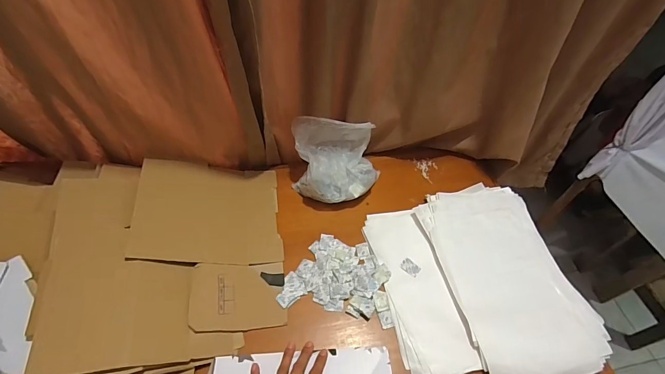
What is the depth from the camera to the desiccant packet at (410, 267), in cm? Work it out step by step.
Edges: (402, 261), (418, 273)
Physical size across the line of sight ~ 4.5 cm
Apparent size = sqrt((418 - 402)**2 + (273 - 261)**2) = 20 px
Focal length ~ 350 px
Distance = focal length * physical size / apparent size = 350 * 4.5 / 20 = 78.8 cm
